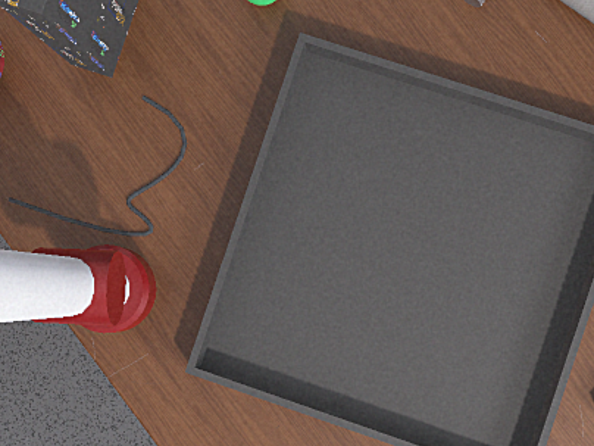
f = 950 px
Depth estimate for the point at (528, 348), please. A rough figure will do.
788 millimeters

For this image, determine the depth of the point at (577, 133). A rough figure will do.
787 millimeters

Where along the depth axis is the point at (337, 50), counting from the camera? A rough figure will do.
792 millimeters

